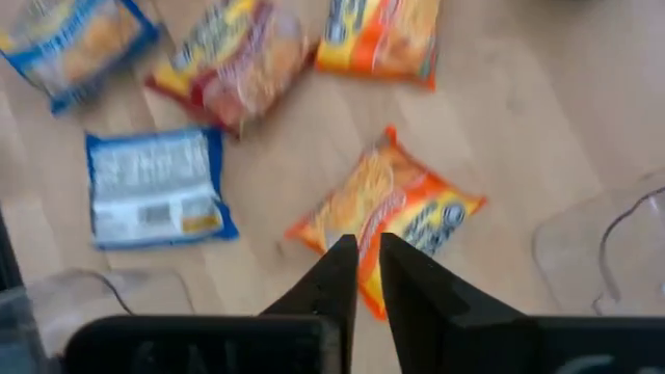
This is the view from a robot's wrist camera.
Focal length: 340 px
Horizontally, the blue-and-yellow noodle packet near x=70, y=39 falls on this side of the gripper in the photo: left
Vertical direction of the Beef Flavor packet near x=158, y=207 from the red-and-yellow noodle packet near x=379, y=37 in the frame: down
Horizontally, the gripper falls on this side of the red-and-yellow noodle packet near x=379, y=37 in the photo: left
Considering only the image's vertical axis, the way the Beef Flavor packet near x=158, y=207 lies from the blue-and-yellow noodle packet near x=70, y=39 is down.
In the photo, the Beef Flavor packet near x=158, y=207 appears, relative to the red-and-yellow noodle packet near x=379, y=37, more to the left.
